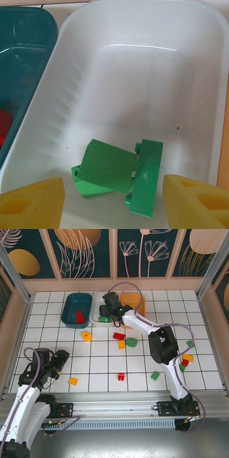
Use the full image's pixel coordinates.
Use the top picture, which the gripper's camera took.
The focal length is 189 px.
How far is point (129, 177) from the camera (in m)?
0.152
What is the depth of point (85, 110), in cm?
23.1
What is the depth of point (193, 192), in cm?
7.0
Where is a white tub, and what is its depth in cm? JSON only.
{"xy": [146, 71], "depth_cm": 23.1}
